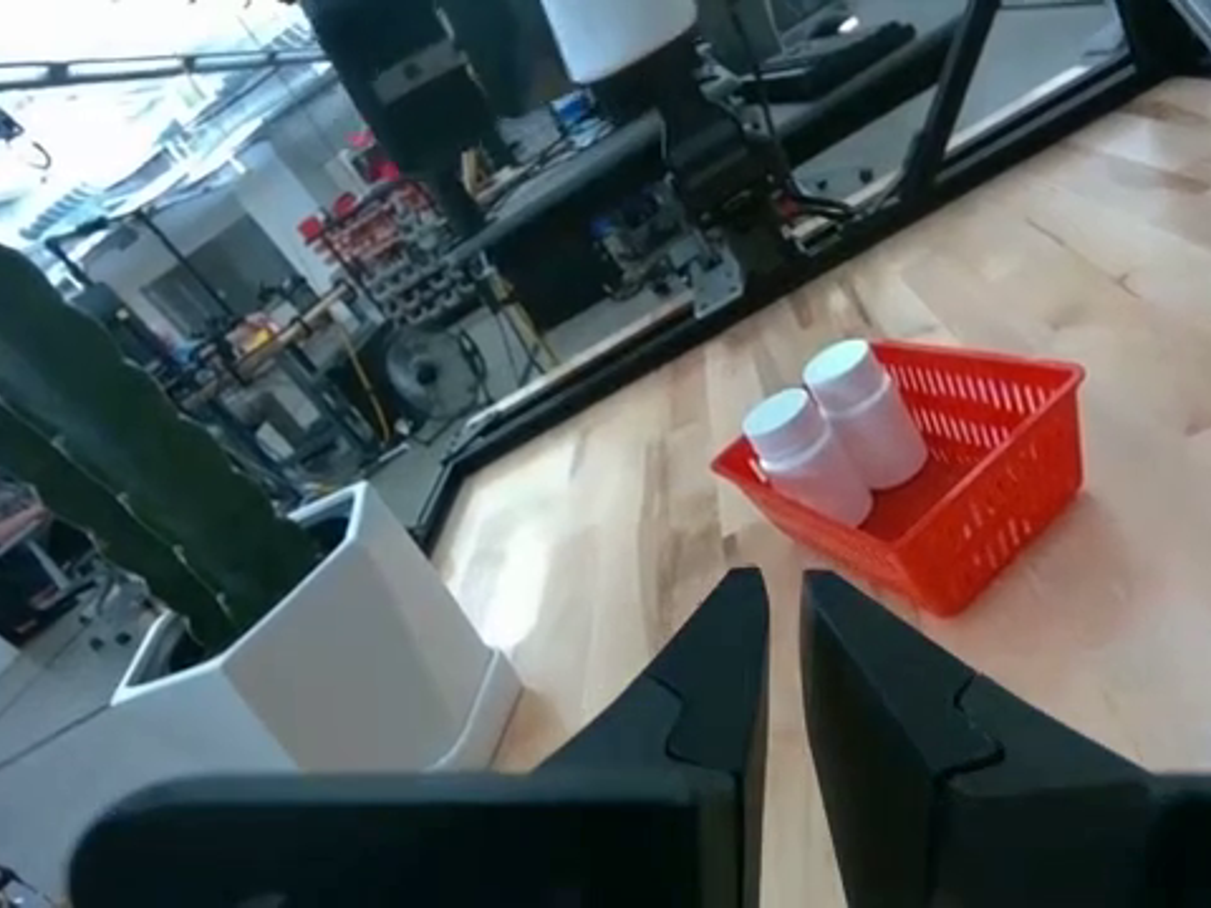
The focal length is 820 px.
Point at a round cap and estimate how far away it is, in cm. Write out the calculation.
Location: (843, 377)
Edges: (813, 393), (875, 358)
Apparent size = sqrt((875 - 813)**2 + (393 - 358)**2) = 71 px
True size ~ 3.4 cm
Depth = focal length * true size / apparent size = 820 * 3.4 / 71 = 39.3 cm
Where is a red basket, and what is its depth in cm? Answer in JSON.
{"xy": [949, 528], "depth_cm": 32.3}
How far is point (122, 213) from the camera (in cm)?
359.7
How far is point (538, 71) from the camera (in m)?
0.311
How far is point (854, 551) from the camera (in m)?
0.360
